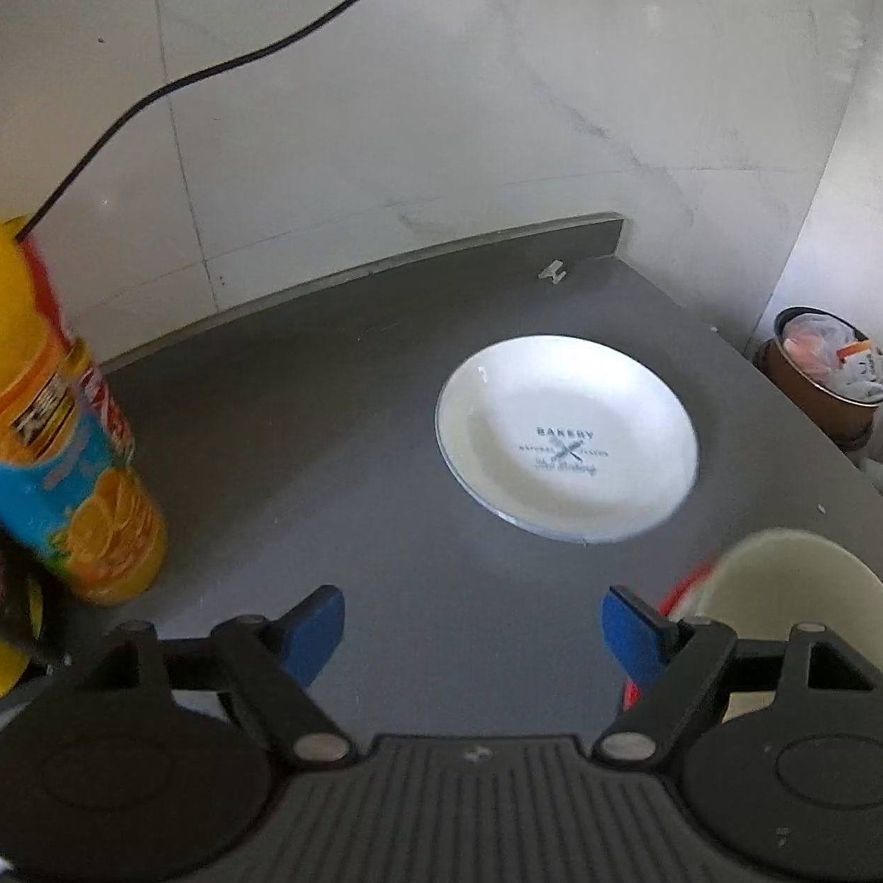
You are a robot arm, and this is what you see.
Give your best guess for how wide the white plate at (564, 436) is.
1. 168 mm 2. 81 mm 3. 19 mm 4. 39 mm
1
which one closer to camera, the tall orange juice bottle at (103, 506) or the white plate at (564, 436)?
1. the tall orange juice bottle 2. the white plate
1
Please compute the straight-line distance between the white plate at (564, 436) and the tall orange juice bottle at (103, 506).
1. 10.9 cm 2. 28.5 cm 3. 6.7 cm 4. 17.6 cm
2
